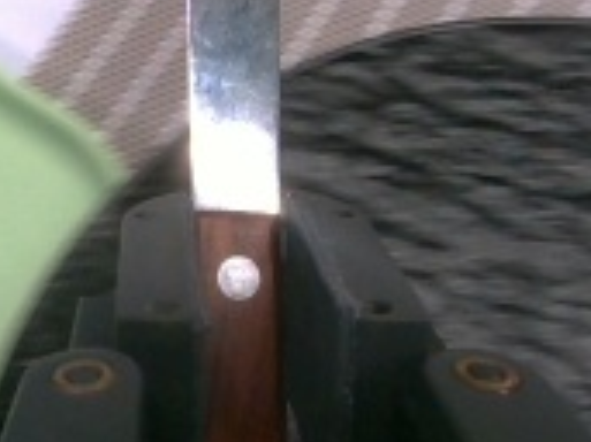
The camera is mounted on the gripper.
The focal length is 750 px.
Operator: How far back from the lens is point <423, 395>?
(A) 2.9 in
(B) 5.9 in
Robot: A
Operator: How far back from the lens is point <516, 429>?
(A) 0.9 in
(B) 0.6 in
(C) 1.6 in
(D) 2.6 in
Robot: D
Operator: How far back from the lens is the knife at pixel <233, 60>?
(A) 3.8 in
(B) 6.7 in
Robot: A
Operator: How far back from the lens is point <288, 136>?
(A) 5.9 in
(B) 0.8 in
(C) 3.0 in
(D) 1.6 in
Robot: A
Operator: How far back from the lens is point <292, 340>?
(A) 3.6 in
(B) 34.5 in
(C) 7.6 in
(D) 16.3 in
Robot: A
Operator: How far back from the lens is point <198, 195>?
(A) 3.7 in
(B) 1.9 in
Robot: A
